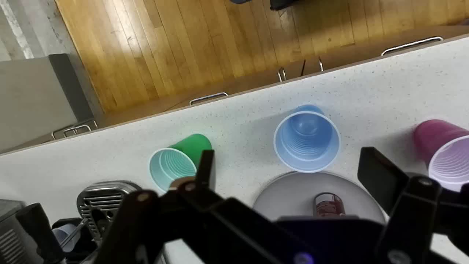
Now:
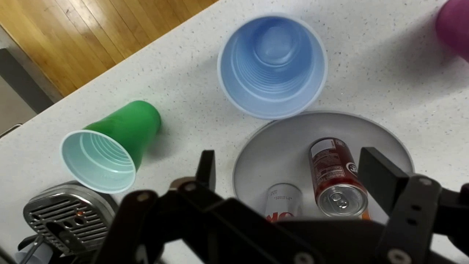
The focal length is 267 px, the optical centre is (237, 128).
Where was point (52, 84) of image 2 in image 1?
[95, 91]
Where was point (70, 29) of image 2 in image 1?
[126, 52]
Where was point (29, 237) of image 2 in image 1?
[67, 219]
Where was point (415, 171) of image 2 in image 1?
hidden
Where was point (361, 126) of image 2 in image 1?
[355, 190]
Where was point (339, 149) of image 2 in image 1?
[336, 202]
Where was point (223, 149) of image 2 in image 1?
[250, 184]
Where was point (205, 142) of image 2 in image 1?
[238, 175]
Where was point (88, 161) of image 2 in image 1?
[160, 170]
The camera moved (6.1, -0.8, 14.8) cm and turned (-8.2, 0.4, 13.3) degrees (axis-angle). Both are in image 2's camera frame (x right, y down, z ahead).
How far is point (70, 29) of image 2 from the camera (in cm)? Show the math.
Same point in image 1: (126, 52)
Lens distortion: small
Without the rotation = (126, 52) rotated by (8.2, -0.4, -13.3) degrees = (99, 39)
Parallax in x = 99 - 70 = 29 px
Pixels from centre = 99 - 237 = -138 px
Depth = (focal length · move right - pixels from centre · move ahead) / parallax = (267 · 6.1 - (-138) · 14.8) / 29 = (1628.7 - (-2042.4)) / 29 = 3671.1 / 29 = 126.6 cm
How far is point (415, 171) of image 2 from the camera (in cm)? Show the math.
Same point in image 1: hidden, so can't triangulate
Depth by eye ≈ 38.8 cm
